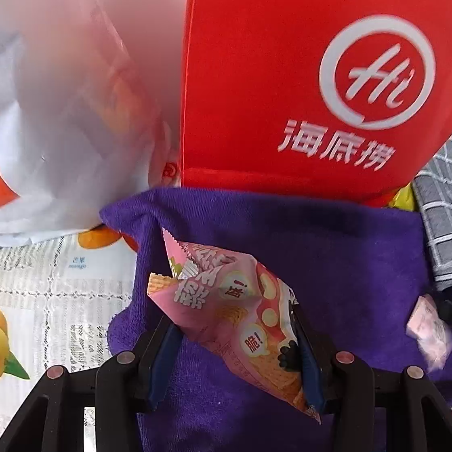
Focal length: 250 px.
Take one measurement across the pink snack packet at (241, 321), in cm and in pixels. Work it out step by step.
Physical span ~ 4.1 cm
Opposite edges: (216, 355), (277, 277)
Span in pixels = sqrt((277 - 216)**2 + (355 - 277)**2) = 99 px
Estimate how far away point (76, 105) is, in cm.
9.3
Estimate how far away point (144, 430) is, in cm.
10.2
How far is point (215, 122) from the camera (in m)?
0.14
